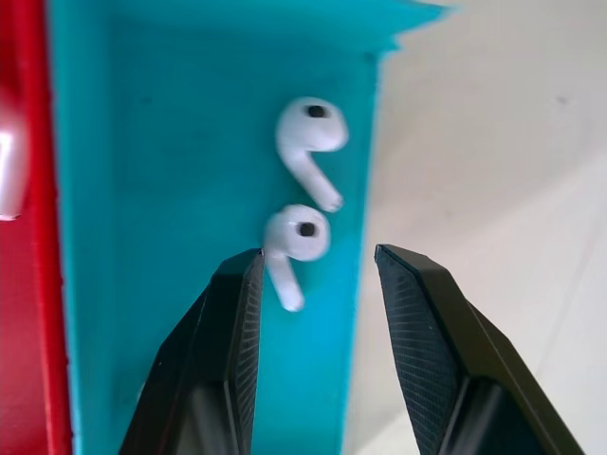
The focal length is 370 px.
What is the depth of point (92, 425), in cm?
8.5
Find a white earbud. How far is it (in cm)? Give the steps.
Pixel: (310, 123)
Opposite edges: (307, 192), (314, 99)
Size in pixels = √((314 − 307)² + (192 − 99)²) = 93 px
Actual size ≈ 2.6 cm
Distance from the camera = focal length × actual size / size in pixels = 370 × 2.6 / 93 = 10.3 cm
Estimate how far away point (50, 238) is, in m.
0.074
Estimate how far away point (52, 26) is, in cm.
6.5
